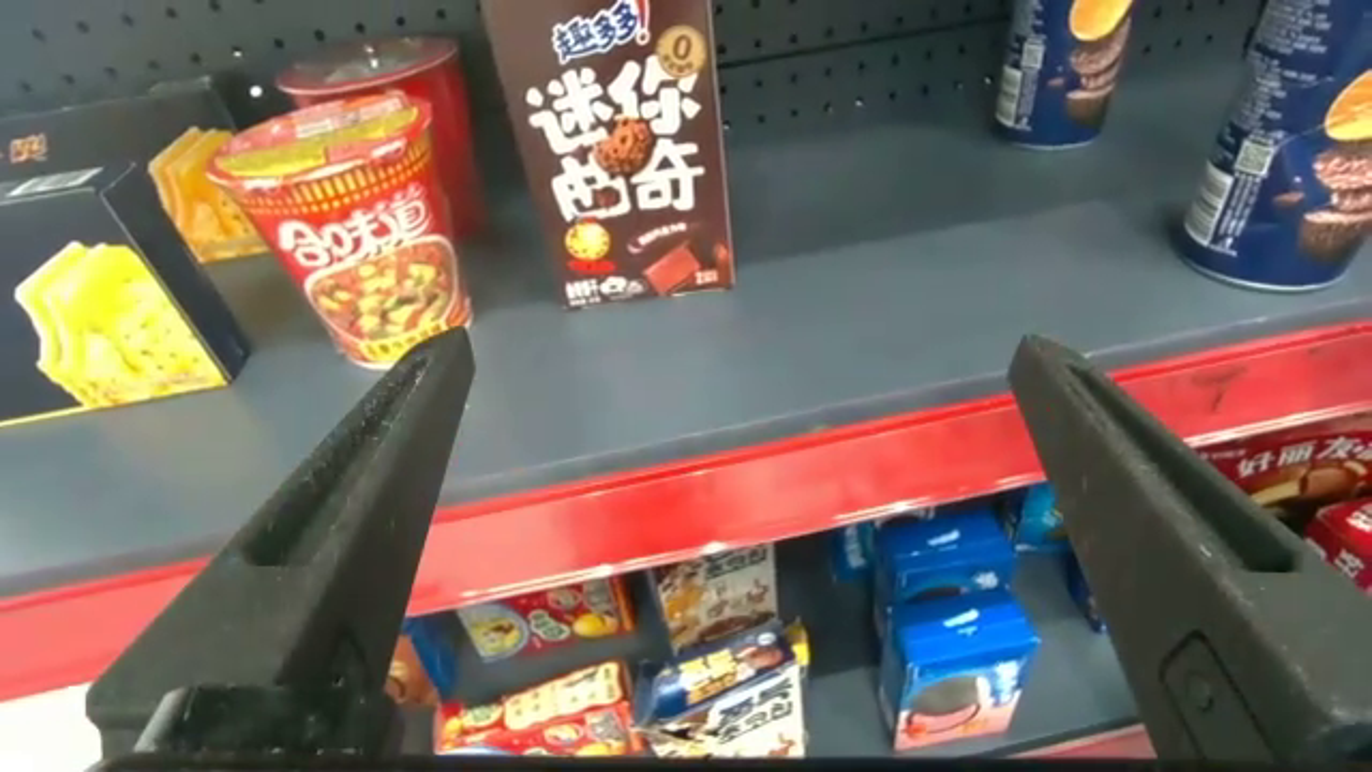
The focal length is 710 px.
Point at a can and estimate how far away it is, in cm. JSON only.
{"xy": [326, 172], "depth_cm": 26.7}
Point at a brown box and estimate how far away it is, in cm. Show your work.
Position in the image: (603, 61)
Edges: (522, 156), (720, 138)
Size in the image = √((720 - 522)² + (156 - 138)²) = 199 px
Actual size ≈ 8.7 cm
Depth = focal length × actual size / size in the image = 710 × 8.7 / 199 = 31.0 cm
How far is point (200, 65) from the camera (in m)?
0.412
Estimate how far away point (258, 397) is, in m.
0.334
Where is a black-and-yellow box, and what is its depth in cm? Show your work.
Position in the image: (121, 333)
Edges: (89, 170), (127, 402)
Size in the image = √((127 - 89)² + (402 - 170)²) = 235 px
Actual size ≈ 10.9 cm
Depth = focal length × actual size / size in the image = 710 × 10.9 / 235 = 32.9 cm
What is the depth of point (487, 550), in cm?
27.5
